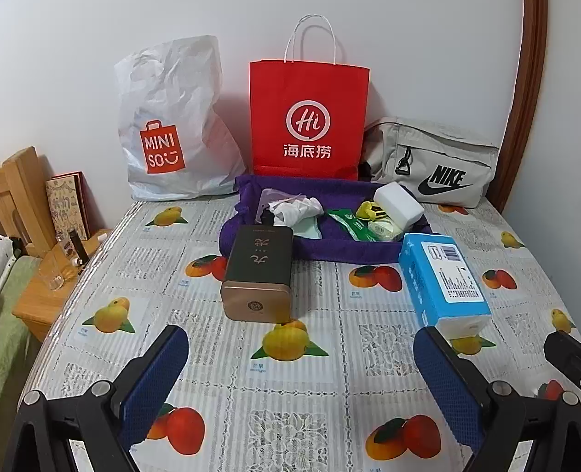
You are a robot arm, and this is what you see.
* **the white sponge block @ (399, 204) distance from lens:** 17.7 inches
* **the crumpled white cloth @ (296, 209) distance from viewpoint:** 17.5 inches
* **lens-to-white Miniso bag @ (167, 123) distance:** 17.2 inches
